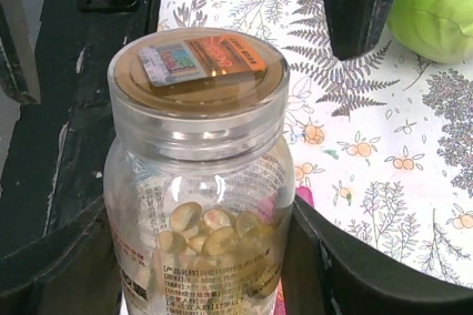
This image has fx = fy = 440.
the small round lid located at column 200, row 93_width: 0.036 metres
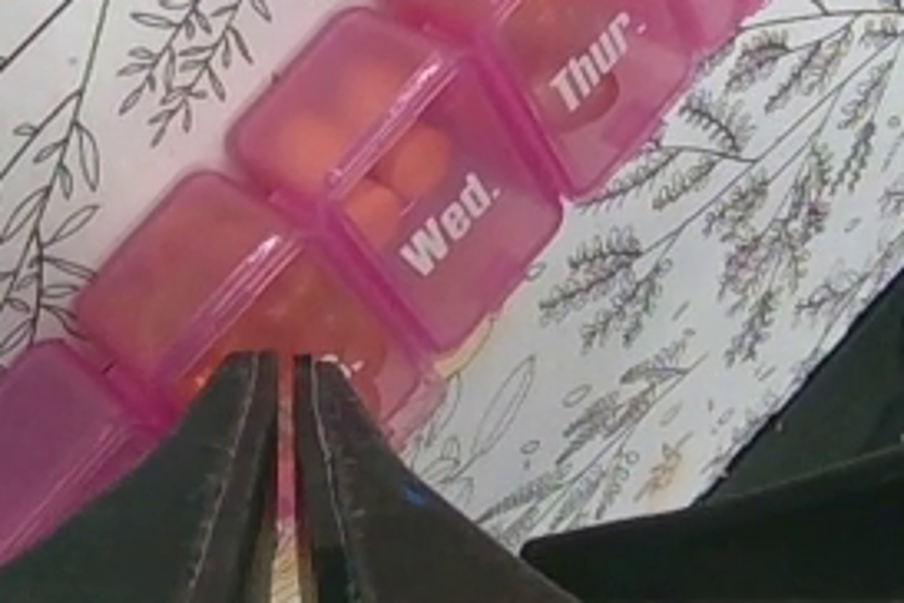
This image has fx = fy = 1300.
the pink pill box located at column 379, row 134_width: 0.026 metres
